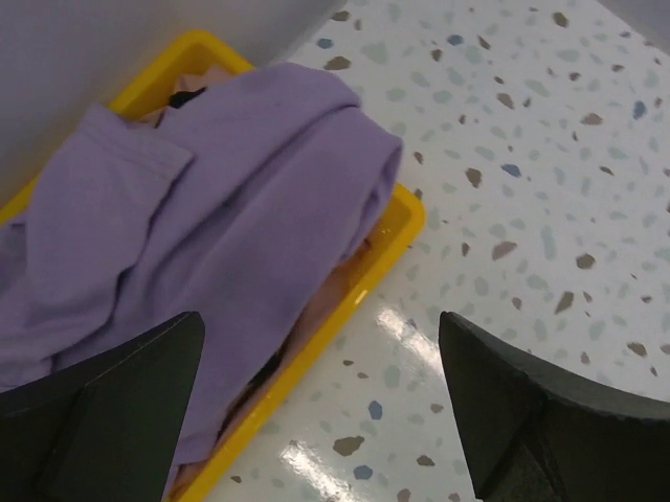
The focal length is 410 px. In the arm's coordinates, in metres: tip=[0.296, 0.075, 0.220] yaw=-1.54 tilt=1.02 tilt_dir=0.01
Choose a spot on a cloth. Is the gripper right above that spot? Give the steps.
Cloth: at (220, 213)
Spot straight below the gripper: (319, 324)
Gap right in the picture ≈ -0.053 m
Gap up in the picture ≈ 0.058 m
Picture right, in the arm's axes = (cos(yaw), sin(yaw)) = (cos(-1.54), sin(-1.54)) = (0.031, -1.000)
Picture up, in the arm's axes = (-sin(yaw), cos(yaw)) = (1.000, 0.031)
Move = gap right · picture right + gap up · picture up = -0.053 · (0.031, -1.000) + 0.058 · (1.000, 0.031) = (0.056, 0.055) m
New position = tip + move = (0.296, 0.075) + (0.056, 0.055) = (0.352, 0.130) m
Distance to move = √(0.056² + 0.055²) = 0.078 m
Lined up (within 0.02 m)? 0.078 ≥ 0.02, so no
